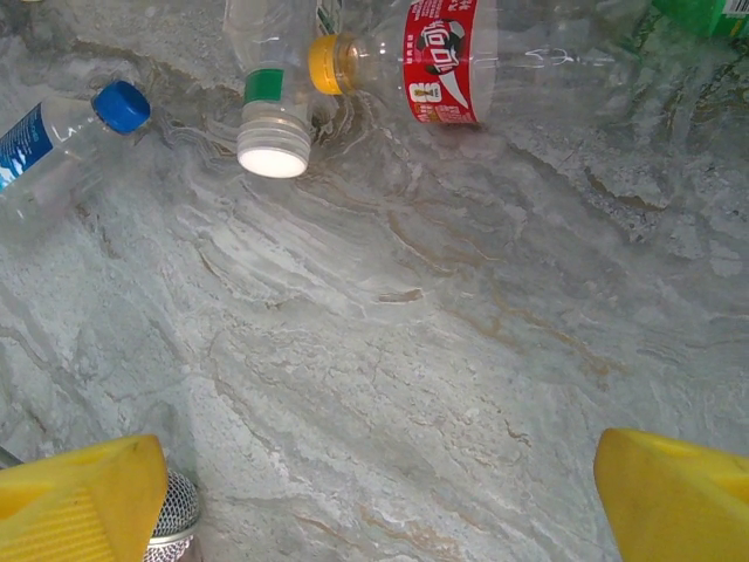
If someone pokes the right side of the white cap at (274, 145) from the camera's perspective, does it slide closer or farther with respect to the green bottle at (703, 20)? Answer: Farther.
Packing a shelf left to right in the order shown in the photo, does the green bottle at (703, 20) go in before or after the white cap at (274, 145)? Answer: After.
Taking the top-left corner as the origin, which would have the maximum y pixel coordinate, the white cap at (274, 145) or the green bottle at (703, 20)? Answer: The white cap.
